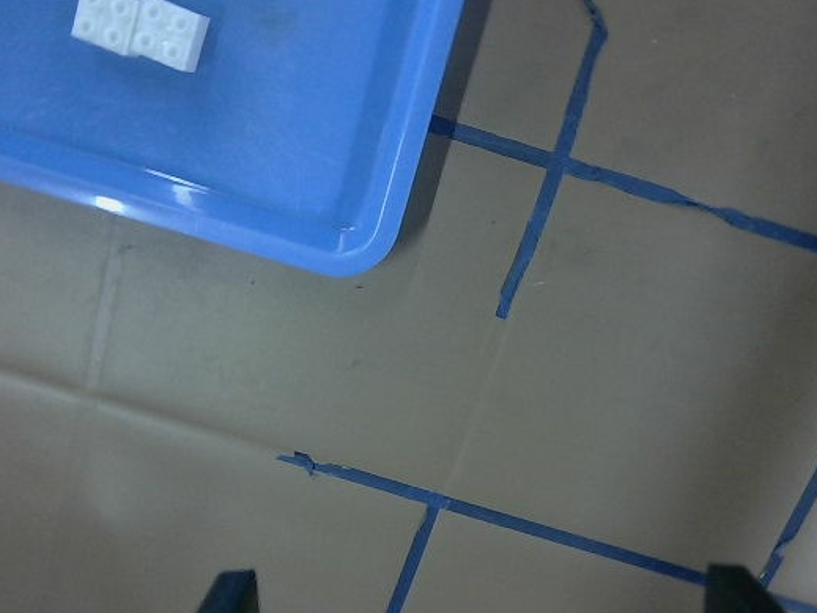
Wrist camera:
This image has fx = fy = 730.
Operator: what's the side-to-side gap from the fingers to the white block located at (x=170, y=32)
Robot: left: 15.3 centimetres
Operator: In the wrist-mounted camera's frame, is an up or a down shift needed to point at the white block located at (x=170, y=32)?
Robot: up
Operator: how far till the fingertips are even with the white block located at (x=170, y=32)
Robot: 26.7 centimetres
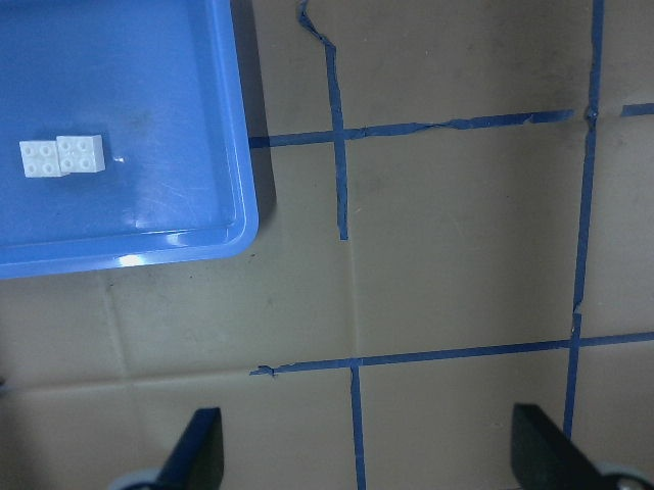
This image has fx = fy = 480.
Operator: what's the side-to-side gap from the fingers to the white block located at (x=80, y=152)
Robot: left: 23.4 centimetres
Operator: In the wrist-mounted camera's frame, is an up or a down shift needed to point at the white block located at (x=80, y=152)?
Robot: up
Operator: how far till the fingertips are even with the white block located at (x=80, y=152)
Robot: 27.4 centimetres
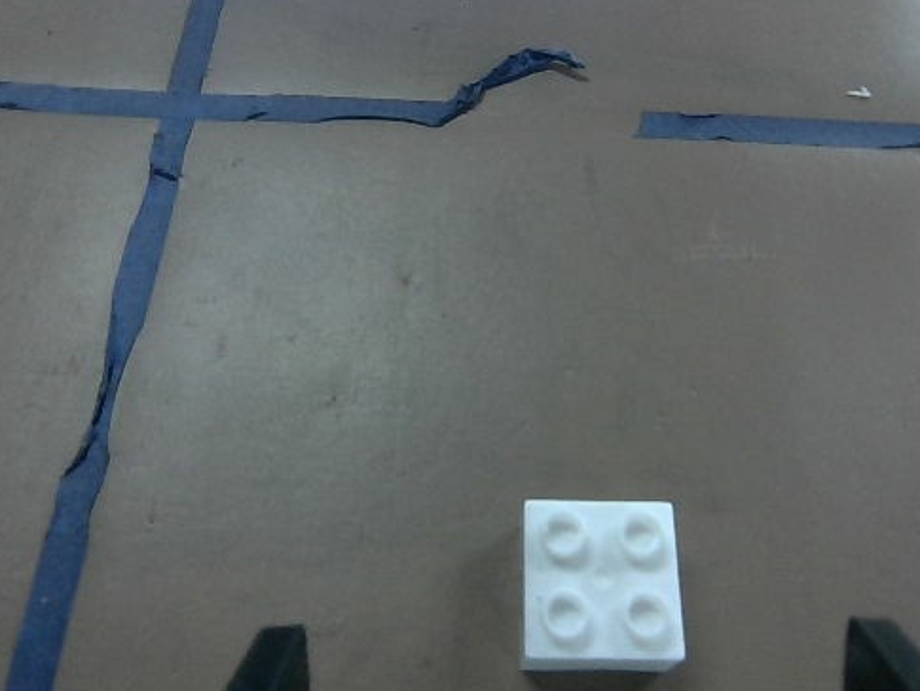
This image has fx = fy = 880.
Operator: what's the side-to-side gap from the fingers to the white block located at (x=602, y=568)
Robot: right: 0.8 centimetres
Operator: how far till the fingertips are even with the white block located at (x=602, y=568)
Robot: 2.2 centimetres
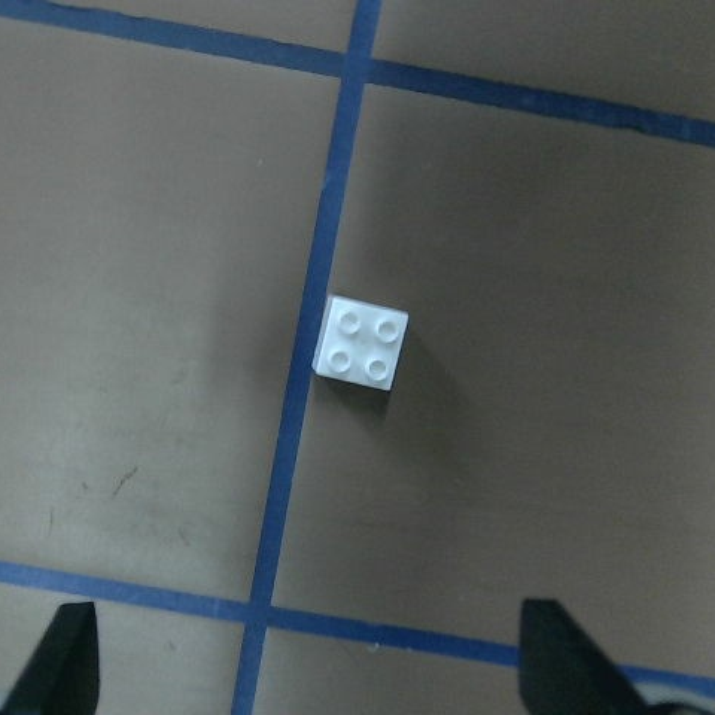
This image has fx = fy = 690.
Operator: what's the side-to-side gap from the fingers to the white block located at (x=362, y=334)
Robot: right: 2.7 centimetres
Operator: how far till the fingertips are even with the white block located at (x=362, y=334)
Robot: 11.7 centimetres
